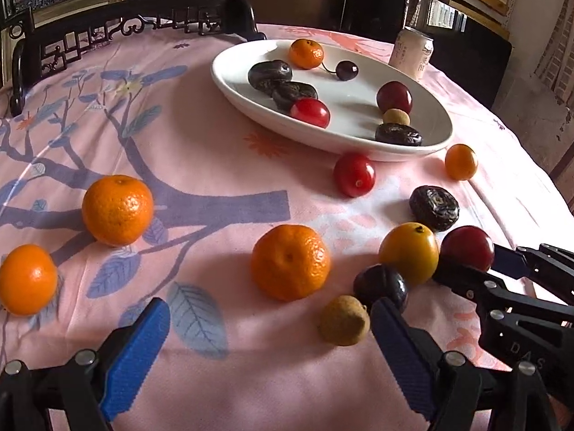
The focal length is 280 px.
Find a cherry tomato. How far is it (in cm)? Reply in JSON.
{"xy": [355, 174], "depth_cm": 18.2}
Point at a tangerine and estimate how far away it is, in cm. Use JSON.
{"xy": [290, 259], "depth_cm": 12.8}
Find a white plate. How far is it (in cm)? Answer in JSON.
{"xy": [349, 101], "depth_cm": 28.3}
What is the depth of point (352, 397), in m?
0.114
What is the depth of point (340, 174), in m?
0.188
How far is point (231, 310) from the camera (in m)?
0.137
